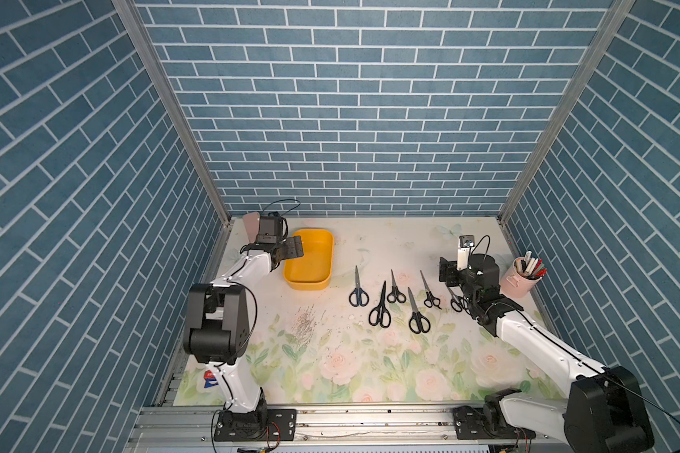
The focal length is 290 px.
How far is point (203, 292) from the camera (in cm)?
50.5
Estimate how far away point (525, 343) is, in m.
0.540
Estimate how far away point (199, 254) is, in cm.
106.5
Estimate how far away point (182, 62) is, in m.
0.814
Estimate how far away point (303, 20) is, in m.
0.737
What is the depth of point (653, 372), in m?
0.651
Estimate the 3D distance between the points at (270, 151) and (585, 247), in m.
1.039
